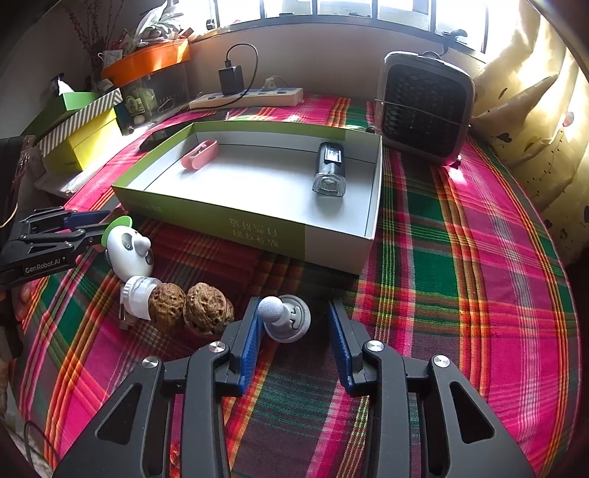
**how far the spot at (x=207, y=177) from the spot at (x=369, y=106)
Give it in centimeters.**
37.6 centimeters

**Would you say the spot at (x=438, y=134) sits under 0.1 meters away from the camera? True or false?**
false

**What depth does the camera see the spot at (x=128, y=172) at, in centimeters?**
18.4 centimeters

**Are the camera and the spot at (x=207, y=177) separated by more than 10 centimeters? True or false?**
true

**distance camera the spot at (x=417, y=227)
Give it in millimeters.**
167 millimeters

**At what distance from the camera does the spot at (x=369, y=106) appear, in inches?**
15.4 inches

